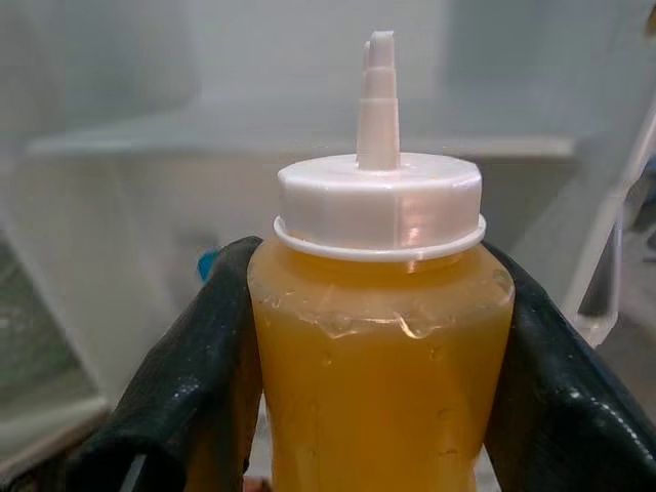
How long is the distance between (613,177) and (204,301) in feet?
0.731

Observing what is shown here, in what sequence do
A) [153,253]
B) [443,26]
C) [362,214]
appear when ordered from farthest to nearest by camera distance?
1. [153,253]
2. [443,26]
3. [362,214]

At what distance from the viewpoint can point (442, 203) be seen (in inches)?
2.29

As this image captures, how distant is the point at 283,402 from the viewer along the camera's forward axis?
68 millimetres

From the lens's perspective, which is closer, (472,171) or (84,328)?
(472,171)

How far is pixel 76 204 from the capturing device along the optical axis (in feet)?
0.932

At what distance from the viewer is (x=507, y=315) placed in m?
0.064

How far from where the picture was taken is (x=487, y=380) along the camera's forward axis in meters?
0.066

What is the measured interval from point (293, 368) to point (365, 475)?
0.86 inches

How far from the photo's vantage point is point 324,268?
0.201 feet

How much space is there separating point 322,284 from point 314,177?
0.051ft

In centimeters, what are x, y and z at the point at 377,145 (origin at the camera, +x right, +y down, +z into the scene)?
(0.8, -1.5, 6.3)

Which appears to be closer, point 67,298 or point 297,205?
point 297,205

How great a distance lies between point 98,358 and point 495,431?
1.075 feet

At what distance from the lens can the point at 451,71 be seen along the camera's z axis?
23.5 centimetres

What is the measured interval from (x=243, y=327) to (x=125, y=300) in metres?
0.323

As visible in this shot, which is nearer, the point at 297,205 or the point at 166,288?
the point at 297,205

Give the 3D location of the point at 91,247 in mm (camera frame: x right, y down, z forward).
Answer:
(-172, 4, 304)

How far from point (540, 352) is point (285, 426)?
42 millimetres

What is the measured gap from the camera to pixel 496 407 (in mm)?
69

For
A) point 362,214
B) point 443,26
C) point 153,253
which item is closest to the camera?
point 362,214

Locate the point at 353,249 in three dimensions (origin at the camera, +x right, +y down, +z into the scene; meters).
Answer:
(0.004, 0.001, 0.059)

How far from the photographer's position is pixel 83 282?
30.1 cm
